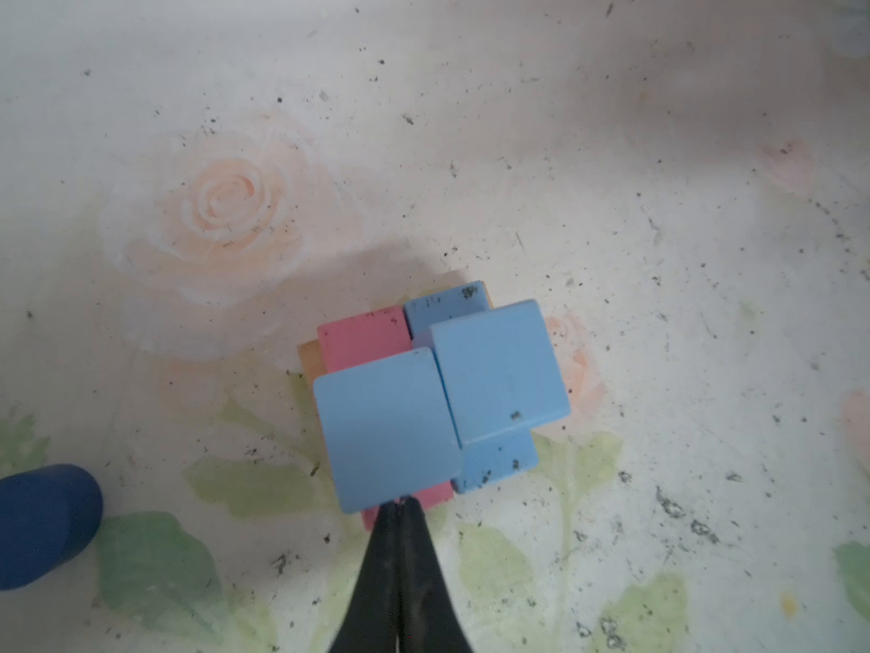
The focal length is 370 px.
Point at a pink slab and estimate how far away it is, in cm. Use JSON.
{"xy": [361, 342], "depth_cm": 11.8}
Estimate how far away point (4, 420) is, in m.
0.127
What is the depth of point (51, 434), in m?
0.128
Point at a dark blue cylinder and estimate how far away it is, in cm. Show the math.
Location: (27, 525)
Endpoints: (2, 479), (54, 568)
Span in the image = sqrt((54 - 2)^2 + (568 - 479)^2) = 103 px
True span: about 3.0 cm
Distance from the camera = focal length * true span / span in the image = 370 * 3.0 / 103 = 10.8 cm
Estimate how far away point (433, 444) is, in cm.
8.6
